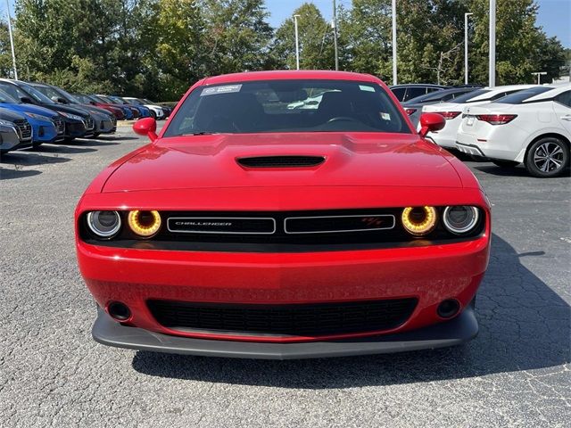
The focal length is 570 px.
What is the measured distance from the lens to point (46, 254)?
4.89m

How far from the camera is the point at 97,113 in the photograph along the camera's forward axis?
17109 millimetres

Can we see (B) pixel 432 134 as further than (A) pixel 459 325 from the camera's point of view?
Yes

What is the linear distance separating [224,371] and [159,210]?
898 mm

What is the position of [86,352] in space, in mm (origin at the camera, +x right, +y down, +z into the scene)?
(-1054, 737, 3016)

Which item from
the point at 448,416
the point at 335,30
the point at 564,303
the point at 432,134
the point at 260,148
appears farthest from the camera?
the point at 335,30

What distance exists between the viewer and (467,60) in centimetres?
5553

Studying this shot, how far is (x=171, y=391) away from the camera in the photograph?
8.57 ft

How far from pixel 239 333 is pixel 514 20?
61115mm

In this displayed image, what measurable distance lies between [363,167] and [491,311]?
1523 millimetres

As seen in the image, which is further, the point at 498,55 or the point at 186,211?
the point at 498,55

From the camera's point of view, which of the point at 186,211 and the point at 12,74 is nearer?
the point at 186,211

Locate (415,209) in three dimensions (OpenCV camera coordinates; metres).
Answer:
(0.56, -0.02, 2.46)

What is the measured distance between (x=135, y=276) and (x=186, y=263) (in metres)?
0.25

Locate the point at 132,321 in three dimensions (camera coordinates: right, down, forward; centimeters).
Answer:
(-69, 49, 258)

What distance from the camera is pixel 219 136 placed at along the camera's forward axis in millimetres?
3510

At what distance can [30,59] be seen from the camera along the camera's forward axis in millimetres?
43844

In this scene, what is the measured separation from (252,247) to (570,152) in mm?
7870

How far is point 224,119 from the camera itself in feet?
12.6

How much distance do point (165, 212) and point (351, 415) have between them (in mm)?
1175

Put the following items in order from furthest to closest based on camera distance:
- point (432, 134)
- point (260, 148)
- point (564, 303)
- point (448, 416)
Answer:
point (432, 134)
point (564, 303)
point (260, 148)
point (448, 416)

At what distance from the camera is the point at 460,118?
33.7ft

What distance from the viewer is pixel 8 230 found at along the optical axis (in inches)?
231
